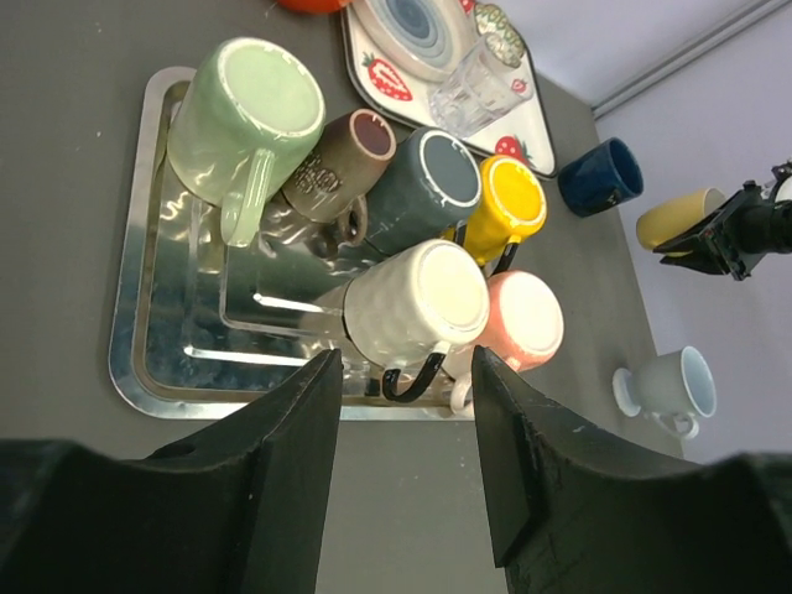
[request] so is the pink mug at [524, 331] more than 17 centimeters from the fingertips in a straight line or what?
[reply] Yes.
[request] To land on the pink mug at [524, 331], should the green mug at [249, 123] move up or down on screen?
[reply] down
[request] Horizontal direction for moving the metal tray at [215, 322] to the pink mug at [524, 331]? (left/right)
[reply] right
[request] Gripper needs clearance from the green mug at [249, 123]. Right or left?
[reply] right
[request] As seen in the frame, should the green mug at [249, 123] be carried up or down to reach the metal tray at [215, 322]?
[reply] down
